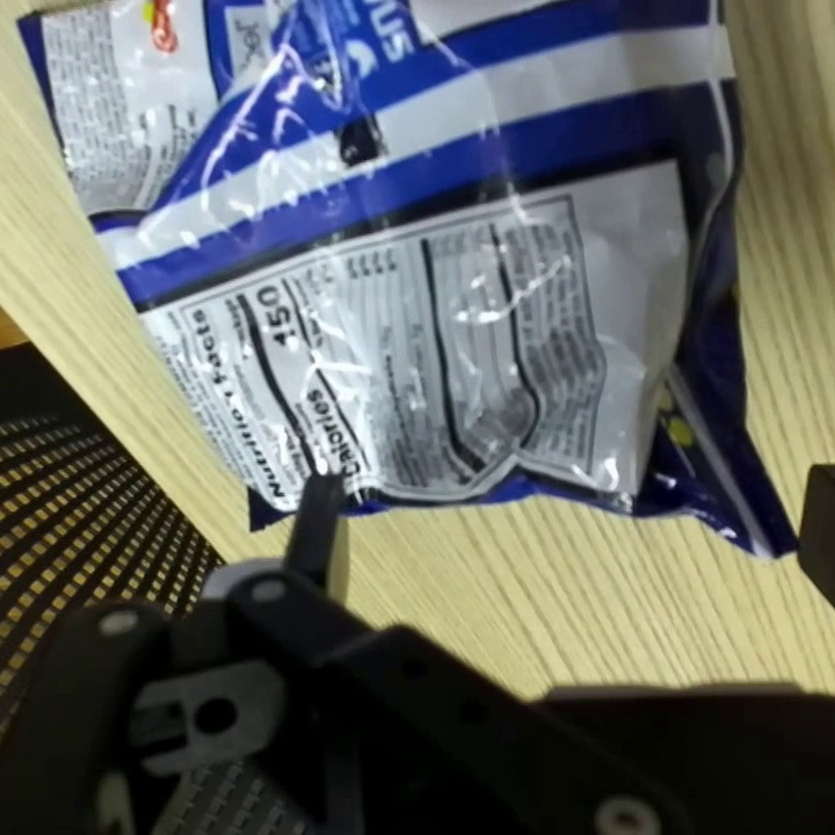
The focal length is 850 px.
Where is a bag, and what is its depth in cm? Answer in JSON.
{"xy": [426, 262], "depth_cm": 13.9}
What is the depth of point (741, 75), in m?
0.153
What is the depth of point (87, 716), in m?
0.089
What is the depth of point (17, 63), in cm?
19.0
